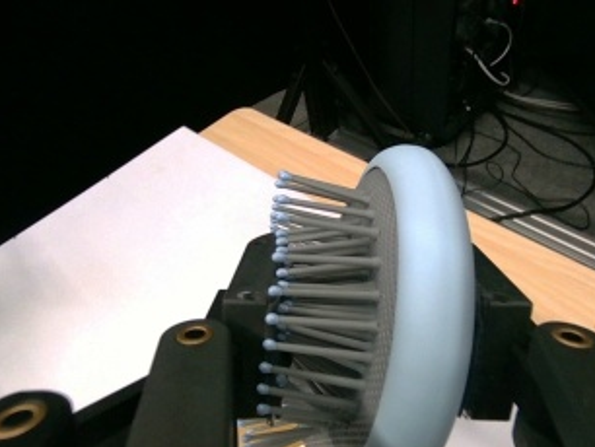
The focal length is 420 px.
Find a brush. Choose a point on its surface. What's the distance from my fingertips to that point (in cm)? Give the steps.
Where the fingertips would meet: at (347, 265), depth ≈ 11.2 cm
Brush: at (368, 344), depth ≈ 7.8 cm
Ahead = object depth - fingertip depth = 7.8 - 11.2 = -3.4 cm
Right of the fingertips ≈ 0.1 cm
Down from the fingertips ≈ 1.2 cm
Straight-line distance = √(ahead² + right² + down²) = √((-3.4)² + 0.1² + 1.2²) = 3.6 cm
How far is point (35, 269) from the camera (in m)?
0.45
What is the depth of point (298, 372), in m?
0.08
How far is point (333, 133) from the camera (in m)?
1.60
